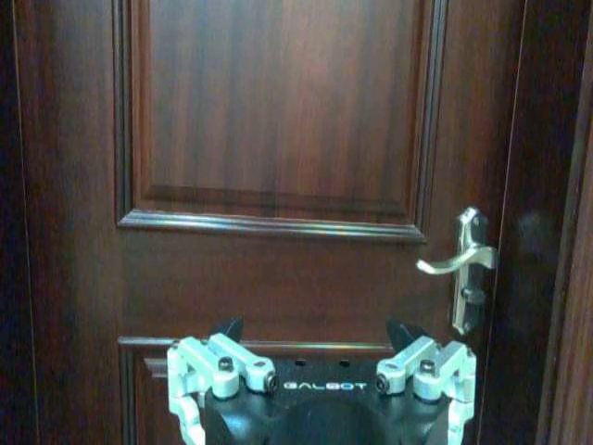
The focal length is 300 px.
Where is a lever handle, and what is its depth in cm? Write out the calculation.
Pixel: (485, 255)
Endpoints: (416, 264), (498, 255)
Span in the image = √((498 − 416)² + (264 − 255)²) = 82 px
Real span ≈ 11.4 cm
Depth = focal length × real span ÷ span in the image = 300 × 11.4 ÷ 82 = 41.7 cm
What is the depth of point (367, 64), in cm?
38.7
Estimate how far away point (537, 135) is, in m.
0.377
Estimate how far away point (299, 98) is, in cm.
38.4
